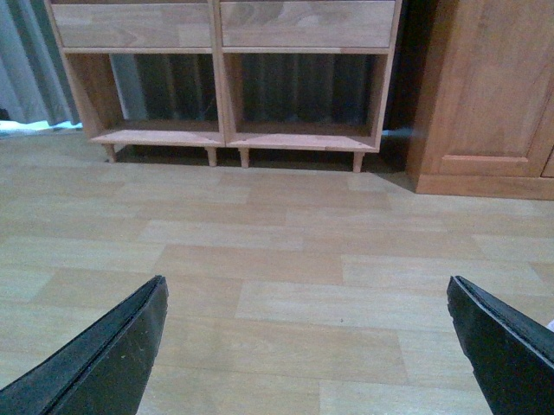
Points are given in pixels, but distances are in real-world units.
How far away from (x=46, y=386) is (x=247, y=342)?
674 millimetres

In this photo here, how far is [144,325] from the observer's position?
0.09 metres

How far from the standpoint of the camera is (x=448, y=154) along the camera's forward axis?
1165 millimetres

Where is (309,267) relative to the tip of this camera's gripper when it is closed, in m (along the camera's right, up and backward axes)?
(0.075, -0.121, -0.785)

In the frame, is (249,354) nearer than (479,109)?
Yes

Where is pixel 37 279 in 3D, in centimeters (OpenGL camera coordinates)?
(-59.0, -16.8, -84.2)

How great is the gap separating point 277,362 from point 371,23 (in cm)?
101.9

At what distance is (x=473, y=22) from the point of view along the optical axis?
949 millimetres

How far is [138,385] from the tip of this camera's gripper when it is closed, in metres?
0.05

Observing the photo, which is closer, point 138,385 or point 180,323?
point 138,385

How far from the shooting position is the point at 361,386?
61.3cm

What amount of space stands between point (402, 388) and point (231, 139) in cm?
107.1

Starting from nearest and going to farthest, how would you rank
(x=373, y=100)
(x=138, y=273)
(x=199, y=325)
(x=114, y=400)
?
(x=114, y=400), (x=199, y=325), (x=138, y=273), (x=373, y=100)

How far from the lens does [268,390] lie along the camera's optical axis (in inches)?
23.87

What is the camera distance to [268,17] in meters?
1.09

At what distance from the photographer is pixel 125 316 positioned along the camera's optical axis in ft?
0.26

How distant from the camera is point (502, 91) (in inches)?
40.96

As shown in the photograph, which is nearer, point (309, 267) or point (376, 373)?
point (376, 373)

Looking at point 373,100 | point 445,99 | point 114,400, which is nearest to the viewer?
point 114,400

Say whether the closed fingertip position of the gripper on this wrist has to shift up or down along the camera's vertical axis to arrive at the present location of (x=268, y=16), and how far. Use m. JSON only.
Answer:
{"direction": "up", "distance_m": 0.645}

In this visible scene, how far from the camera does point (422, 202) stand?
3.830 feet

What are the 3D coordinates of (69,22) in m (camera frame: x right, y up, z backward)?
(-0.701, 0.640, -1.155)

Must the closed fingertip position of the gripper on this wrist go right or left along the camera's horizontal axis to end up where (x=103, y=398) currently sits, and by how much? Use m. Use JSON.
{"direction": "left", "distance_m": 0.044}

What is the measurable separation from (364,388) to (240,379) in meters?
0.22

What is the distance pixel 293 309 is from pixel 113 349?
2.375 ft

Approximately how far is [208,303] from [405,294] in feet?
1.50

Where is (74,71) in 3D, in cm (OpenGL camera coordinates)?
(-76.3, 53.1, -128.9)
